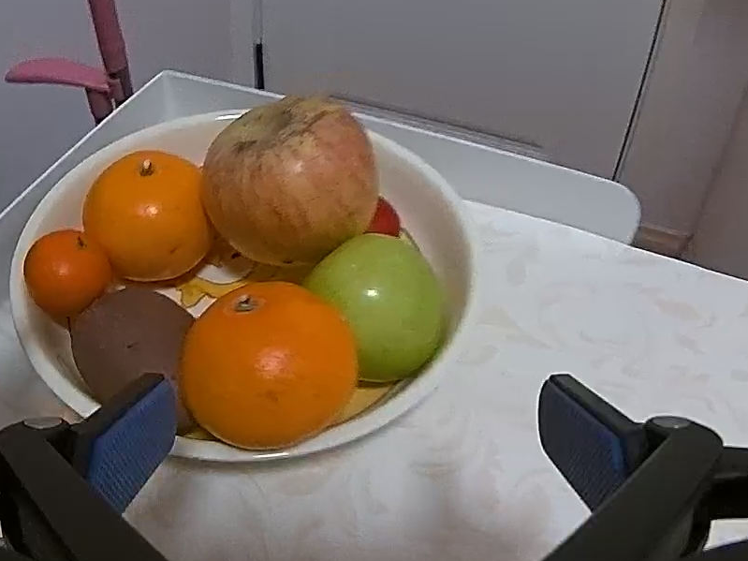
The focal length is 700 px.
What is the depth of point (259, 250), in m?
0.270
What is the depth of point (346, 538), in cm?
22.8
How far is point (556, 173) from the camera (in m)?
0.333
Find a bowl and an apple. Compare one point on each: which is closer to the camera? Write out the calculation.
Bowl: at (428, 204), depth ≈ 32.4 cm
Apple: at (376, 280), depth ≈ 24.7 cm
Depths: 24.7 < 32.4
Closer to the camera: apple
